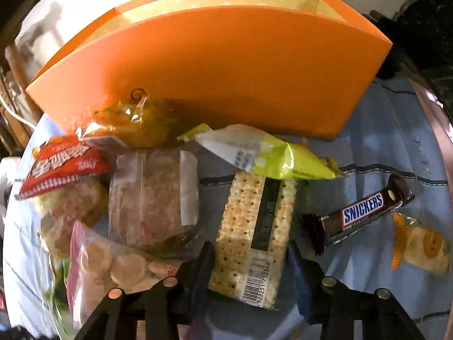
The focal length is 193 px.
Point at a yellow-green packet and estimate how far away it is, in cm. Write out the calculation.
Position in the image: (280, 159)
Opposite edges: (255, 173), (268, 133)
Span in pixels = √((268 − 255)² + (173 − 133)²) = 42 px
True span ≈ 2.4 cm
Distance = focal length × true span ÷ span in pixels = 193 × 2.4 ÷ 42 = 11.0 cm
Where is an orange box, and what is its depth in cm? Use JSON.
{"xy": [218, 77], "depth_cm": 11.0}
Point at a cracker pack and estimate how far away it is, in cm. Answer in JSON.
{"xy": [255, 221], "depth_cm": 11.8}
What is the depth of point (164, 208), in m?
0.119
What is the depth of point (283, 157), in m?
0.102
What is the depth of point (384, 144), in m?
0.171
